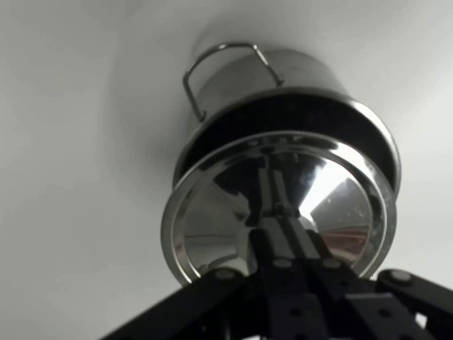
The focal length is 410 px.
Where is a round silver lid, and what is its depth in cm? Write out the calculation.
Pixel: (331, 186)
Opposite edges: (164, 210), (394, 200)
Size in the image = sqrt((394 - 164)**2 + (210 - 200)**2) = 230 px
Actual size ~ 10.1 cm
Depth = focal length * actual size / size in the image = 410 * 10.1 / 230 = 18.0 cm
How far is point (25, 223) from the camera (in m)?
0.281
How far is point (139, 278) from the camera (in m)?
0.307
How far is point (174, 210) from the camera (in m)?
0.185
